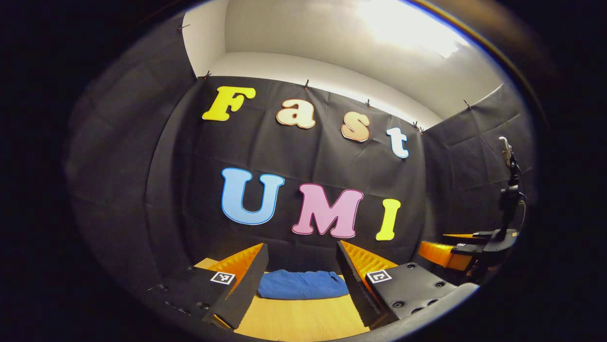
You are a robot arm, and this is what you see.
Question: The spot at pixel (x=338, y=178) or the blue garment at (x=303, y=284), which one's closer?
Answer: The blue garment at (x=303, y=284), by the look of it.

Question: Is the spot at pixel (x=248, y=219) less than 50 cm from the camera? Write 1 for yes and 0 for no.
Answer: 0

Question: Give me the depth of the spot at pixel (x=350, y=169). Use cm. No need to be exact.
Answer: The depth is 86 cm.

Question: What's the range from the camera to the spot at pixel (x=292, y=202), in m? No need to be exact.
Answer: Close to 0.78 m.

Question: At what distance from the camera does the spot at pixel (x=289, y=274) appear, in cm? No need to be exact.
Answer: Looks like 67 cm.

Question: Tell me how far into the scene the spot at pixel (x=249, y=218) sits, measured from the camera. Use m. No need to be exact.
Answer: Around 0.73 m.

